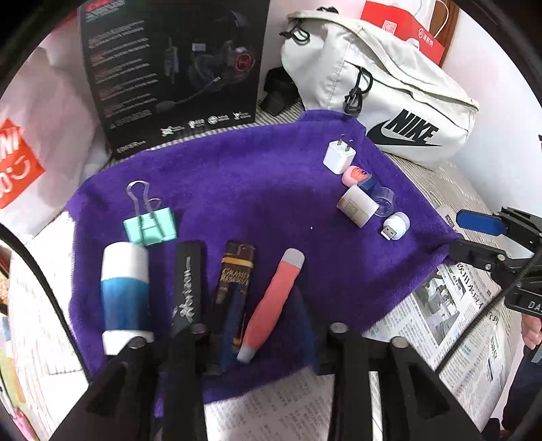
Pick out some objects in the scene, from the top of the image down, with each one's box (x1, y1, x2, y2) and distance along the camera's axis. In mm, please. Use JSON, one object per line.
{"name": "purple towel", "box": [66, 111, 457, 402], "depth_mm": 200}
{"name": "white power adapter", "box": [323, 134, 356, 175], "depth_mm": 206}
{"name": "mint green binder clip", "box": [123, 180, 177, 247], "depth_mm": 150}
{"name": "white power adapter", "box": [381, 212, 410, 241], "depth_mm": 171}
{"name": "blue and white bottle", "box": [101, 242, 154, 355], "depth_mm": 105}

